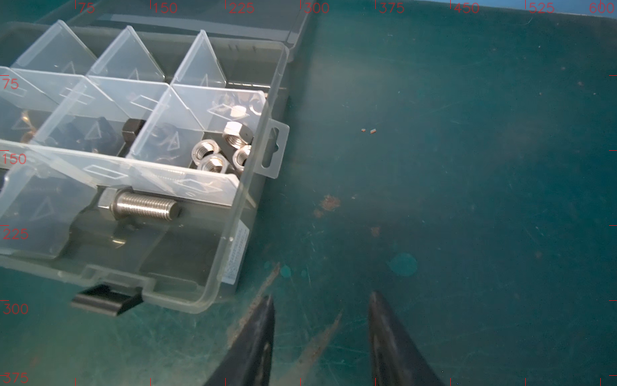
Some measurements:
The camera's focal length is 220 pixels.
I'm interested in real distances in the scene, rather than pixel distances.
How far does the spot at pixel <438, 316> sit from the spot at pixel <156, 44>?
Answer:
0.325 meters
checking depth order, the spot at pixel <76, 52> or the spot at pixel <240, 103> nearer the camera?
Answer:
the spot at pixel <240, 103>
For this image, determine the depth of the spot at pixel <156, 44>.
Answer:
0.218 meters
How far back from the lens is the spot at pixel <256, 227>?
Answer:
0.183 meters
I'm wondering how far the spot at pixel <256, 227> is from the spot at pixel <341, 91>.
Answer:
0.158 meters
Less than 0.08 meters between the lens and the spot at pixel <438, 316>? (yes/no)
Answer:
no
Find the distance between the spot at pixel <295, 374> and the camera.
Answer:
0.143 meters
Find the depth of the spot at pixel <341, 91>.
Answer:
0.238 meters
